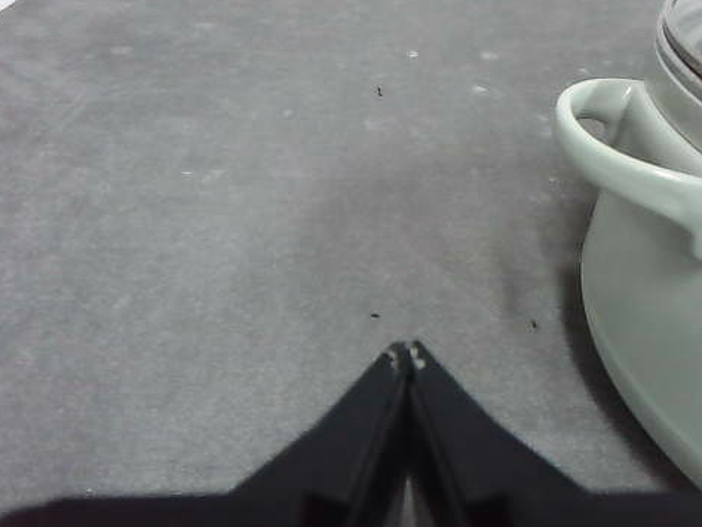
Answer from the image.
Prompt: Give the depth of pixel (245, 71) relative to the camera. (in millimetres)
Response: around 526 mm

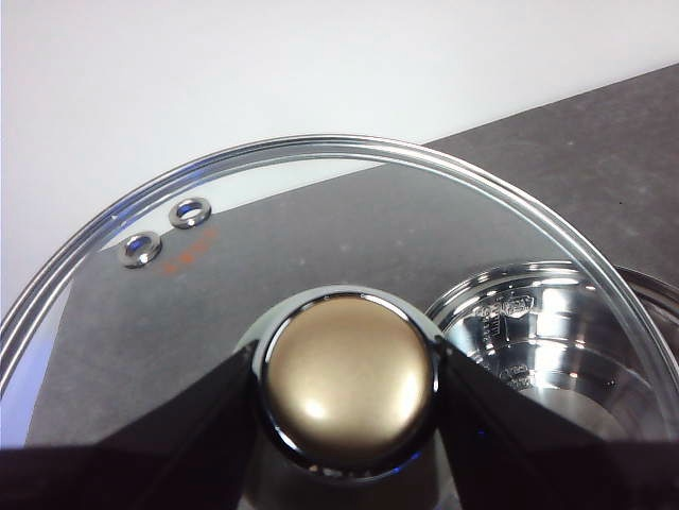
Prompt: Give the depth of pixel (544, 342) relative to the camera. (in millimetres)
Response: around 412 mm

